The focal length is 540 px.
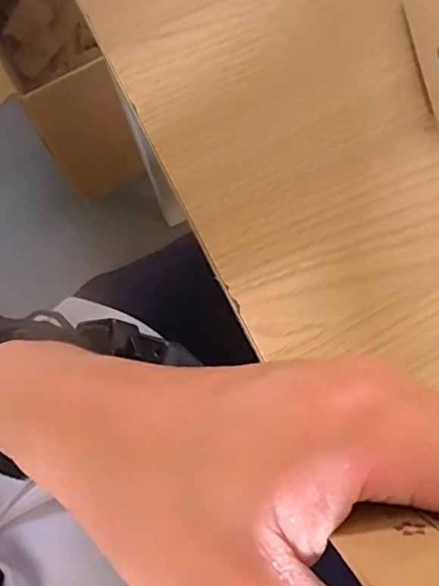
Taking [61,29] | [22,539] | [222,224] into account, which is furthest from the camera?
[61,29]

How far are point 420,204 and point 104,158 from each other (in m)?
0.559

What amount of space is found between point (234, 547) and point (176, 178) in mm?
196

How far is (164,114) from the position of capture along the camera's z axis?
0.283 m

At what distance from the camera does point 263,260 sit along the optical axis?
272mm

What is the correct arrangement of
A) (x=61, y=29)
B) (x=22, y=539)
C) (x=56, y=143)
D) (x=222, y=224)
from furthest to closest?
(x=61, y=29) > (x=56, y=143) > (x=22, y=539) > (x=222, y=224)

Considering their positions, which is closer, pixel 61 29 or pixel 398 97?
pixel 398 97

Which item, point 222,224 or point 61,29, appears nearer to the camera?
point 222,224

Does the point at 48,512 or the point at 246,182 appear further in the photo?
the point at 48,512

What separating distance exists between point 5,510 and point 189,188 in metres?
0.236

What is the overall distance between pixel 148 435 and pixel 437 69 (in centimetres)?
24.2

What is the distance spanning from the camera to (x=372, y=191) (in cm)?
27.7

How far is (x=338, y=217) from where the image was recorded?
0.902 ft

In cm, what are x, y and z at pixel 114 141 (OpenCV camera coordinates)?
(-14.2, -20.7, 72.5)

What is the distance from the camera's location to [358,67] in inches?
11.28

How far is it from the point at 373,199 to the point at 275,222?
0.172ft

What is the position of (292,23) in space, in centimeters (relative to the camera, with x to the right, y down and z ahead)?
(4.1, -15.0, 29.4)

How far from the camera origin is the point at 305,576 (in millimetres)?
120

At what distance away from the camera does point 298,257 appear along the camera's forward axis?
0.892ft

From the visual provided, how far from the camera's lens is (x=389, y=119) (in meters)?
0.282

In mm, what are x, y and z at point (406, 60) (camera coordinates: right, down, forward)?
(101, -125, 285)

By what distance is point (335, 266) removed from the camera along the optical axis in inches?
10.72

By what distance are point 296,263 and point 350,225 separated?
3.4cm
